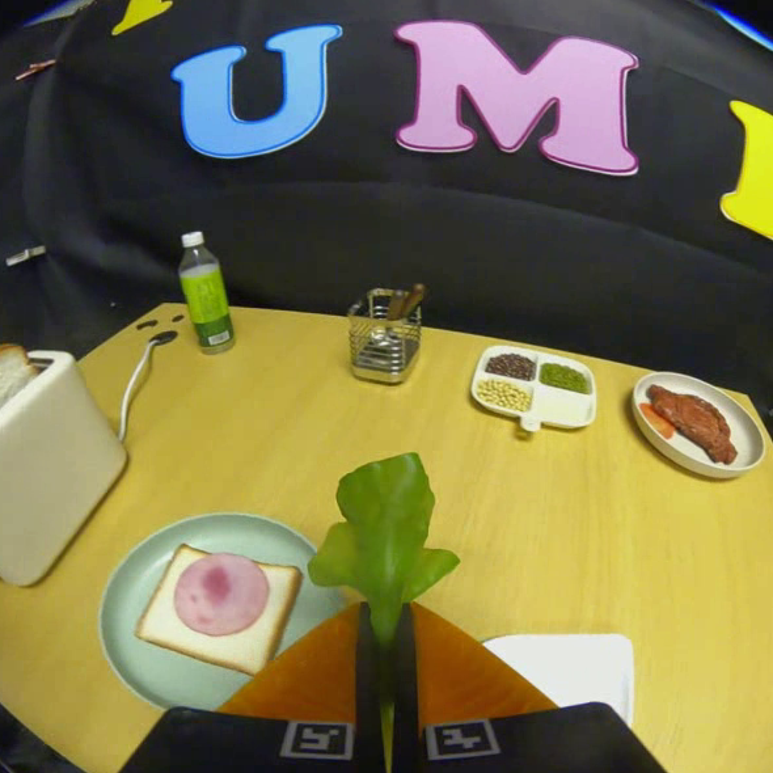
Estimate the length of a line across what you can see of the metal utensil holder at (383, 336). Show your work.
Real span: about 9.3 cm
Opposite edges: (349, 336), (419, 336)
Span in pixels = 419 - 349 = 70 px
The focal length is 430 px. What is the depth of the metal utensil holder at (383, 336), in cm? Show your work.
Distance = focal length * real span / span in pixels = 430 * 9.3 / 70 = 57.1 cm
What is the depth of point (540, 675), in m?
0.26
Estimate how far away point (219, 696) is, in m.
0.23
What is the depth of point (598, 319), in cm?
63.6
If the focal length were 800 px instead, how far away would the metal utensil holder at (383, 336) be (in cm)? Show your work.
Distance = focal length * real span / span in pixels = 800 * 9.3 / 70 = 106.3 cm
